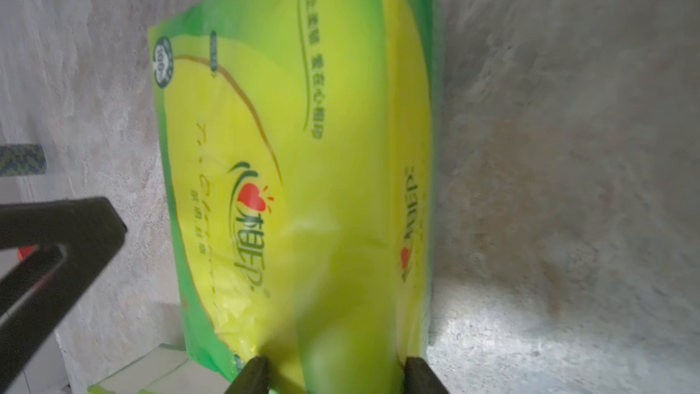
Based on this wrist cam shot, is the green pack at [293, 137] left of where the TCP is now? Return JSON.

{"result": true}

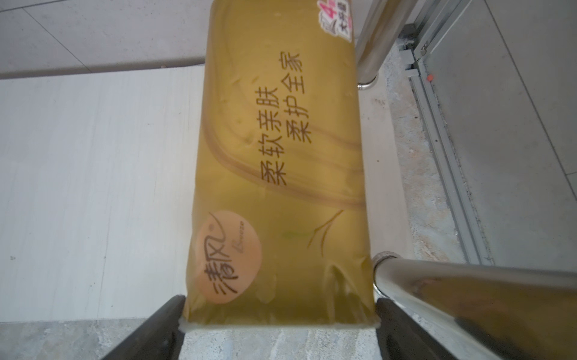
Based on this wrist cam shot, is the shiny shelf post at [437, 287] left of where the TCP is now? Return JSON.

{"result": false}

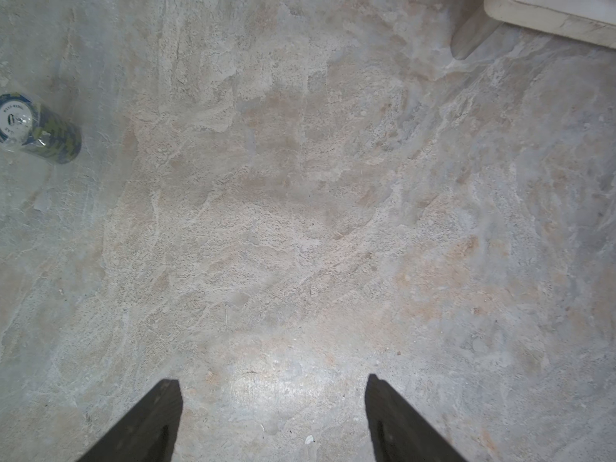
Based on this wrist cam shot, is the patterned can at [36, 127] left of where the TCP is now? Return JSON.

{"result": true}

